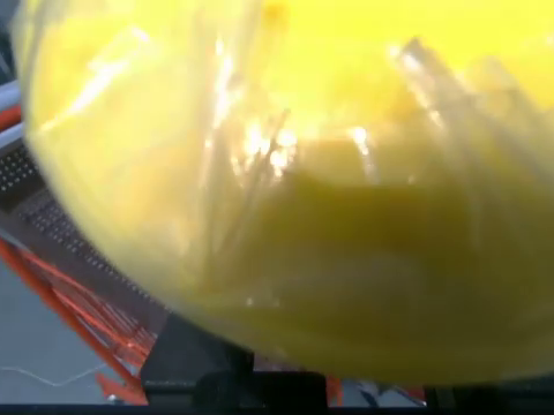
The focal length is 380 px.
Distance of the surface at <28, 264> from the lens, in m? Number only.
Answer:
0.469
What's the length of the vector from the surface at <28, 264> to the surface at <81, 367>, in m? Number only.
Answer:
0.910
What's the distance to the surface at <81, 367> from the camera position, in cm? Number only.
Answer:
120.4
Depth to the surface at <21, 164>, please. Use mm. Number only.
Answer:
556
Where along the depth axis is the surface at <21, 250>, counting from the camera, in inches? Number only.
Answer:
18.0
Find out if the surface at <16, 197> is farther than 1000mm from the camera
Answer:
No
